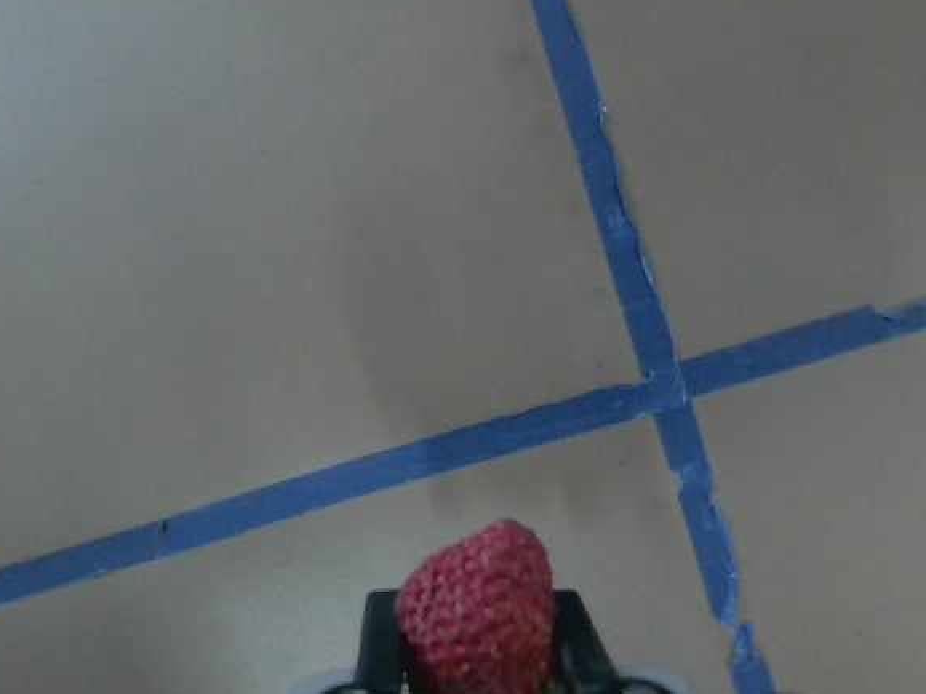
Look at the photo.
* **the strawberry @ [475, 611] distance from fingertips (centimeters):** 2.6
